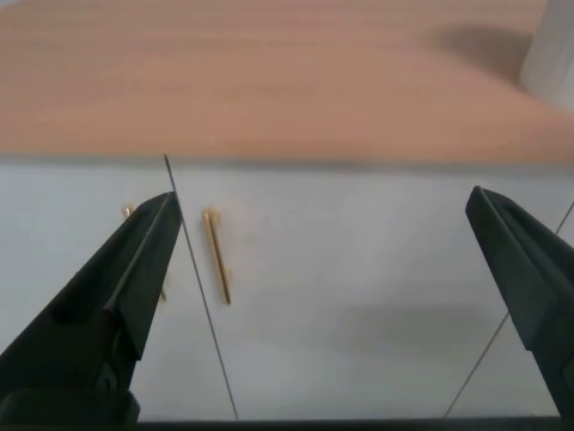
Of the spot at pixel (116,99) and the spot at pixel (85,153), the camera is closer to the spot at pixel (85,153).
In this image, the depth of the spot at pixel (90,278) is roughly 88 millimetres.
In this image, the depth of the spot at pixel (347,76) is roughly 441 millimetres.
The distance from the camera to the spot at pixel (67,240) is 428 millimetres.
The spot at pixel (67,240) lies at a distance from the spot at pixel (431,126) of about 392 millimetres.
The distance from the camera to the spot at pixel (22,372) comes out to 67 millimetres.
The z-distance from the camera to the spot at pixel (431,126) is 348 millimetres.
